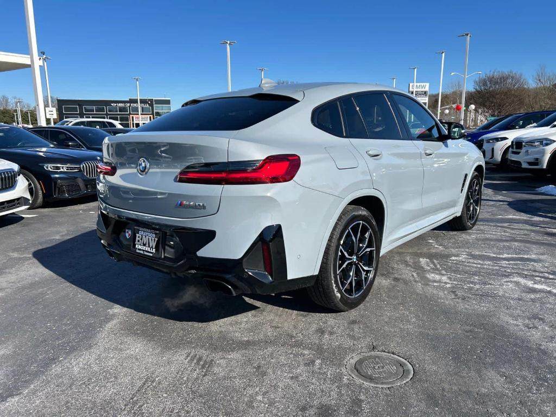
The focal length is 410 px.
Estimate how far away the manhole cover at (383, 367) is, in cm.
240.6
